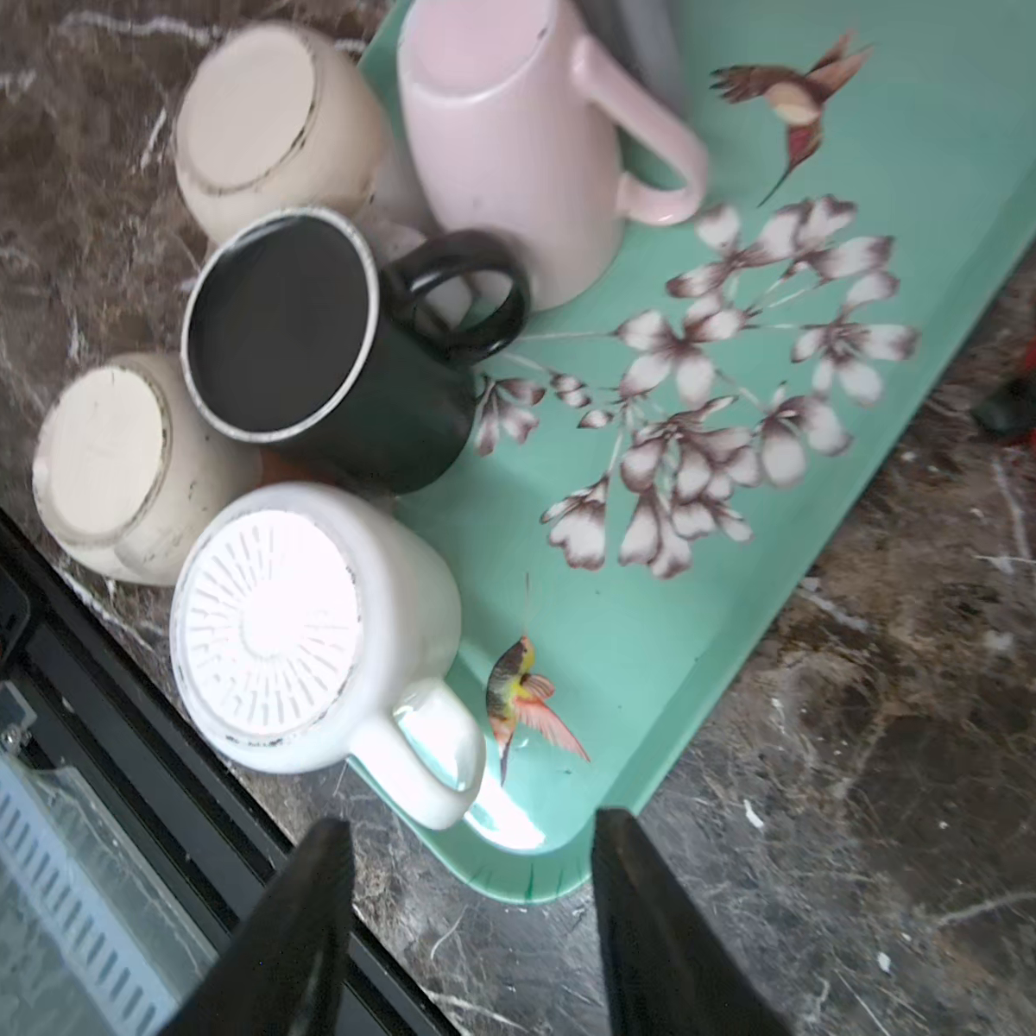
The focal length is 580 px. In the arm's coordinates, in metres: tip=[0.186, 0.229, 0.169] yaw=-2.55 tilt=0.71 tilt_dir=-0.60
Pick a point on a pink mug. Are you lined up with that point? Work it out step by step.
Pink mug: at (515, 91)
Where the gripper would land, going straight down: (588, 718)
Gap right in the image ≈ -0.003 m
Gap up in the image ≈ 0.182 m
Image right, in the arm's axes = (cos(yaw), sin(yaw)) = (cos(-2.55), sin(-2.55)) = (-0.830, -0.558)
Image up, in the arm's axes = (-sin(yaw), cos(yaw)) = (0.558, -0.830)
Move = gap right * image right + gap up * image up = -0.003 * (-0.830, -0.558) + 0.182 * (0.558, -0.830) = (0.104, -0.149) m
New position = tip + move = (0.186, 0.229) + (0.104, -0.149) = (0.290, 0.080) m
Length of the move = sqrt(0.104^2 + (-0.149)^2) = 0.182 m
Lined up (within 0.02 m)? 0.182 >= 0.02, so no
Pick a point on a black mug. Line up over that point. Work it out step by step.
Black mug: at (326, 369)
Where the gripper would land, going straight down: (588, 718)
Gap right in the image ≈ -0.069 m
Gap up in the image ≈ 0.110 m
Image right, in the arm's axes = (cos(yaw), sin(yaw)) = (cos(-2.55), sin(-2.55)) = (-0.830, -0.558)
Image up, in the arm's axes = (-sin(yaw), cos(yaw)) = (0.558, -0.830)
Move = gap right * image right + gap up * image up = -0.069 * (-0.830, -0.558) + 0.110 * (0.558, -0.830) = (0.119, -0.053) m
New position = tip + move = (0.186, 0.229) + (0.119, -0.053) = (0.305, 0.176) m
Length of the move = sqrt(0.119^2 + (-0.053)^2) = 0.130 m
Lined up before the move (within 0.02 m)? 0.130 >= 0.02, so no
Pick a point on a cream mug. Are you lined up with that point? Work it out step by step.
Cream mug: at (136, 472)
Where the gripper would land, going straight down: (588, 718)
Gap right in the image ≈ -0.148 m
Gap up in the image ≈ 0.084 m
Image right, in the arm's axes = (cos(yaw), sin(yaw)) = (cos(-2.55), sin(-2.55)) = (-0.830, -0.558)
Image up, in the arm's axes = (-sin(yaw), cos(yaw)) = (0.558, -0.830)
Move = gap right * image right + gap up * image up = -0.148 * (-0.830, -0.558) + 0.084 * (0.558, -0.830) = (0.170, 0.013) m
New position = tip + move = (0.186, 0.229) + (0.170, 0.013) = (0.356, 0.242) m
Length of the move = sqrt(0.170^2 + 0.013^2) = 0.170 m
Lined up (within 0.02 m)? 0.170 >= 0.02, so no
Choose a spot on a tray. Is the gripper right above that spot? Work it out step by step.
Tray: at (970, 116)
Where the gripper would land, going straight down: (588, 718)
Gap right in the image ≈ 0.157 m
Gap up in the image ≈ 0.220 m
Image right, in the arm's axes = (cos(yaw), sin(yaw)) = (cos(-2.55), sin(-2.55)) = (-0.830, -0.558)
Image up, in the arm's axes = (-sin(yaw), cos(yaw)) = (0.558, -0.830)
Move = gap right * image right + gap up * image up = 0.157 * (-0.830, -0.558) + 0.220 * (0.558, -0.830) = (-0.008, -0.270) m
New position = tip + move = (0.186, 0.229) + (-0.008, -0.270) = (0.178, -0.041) m
Length of the move = sqrt((-0.008)^2 + (-0.270)^2) = 0.270 m
Lined up (within 0.02 m)? 0.270 >= 0.02, so no
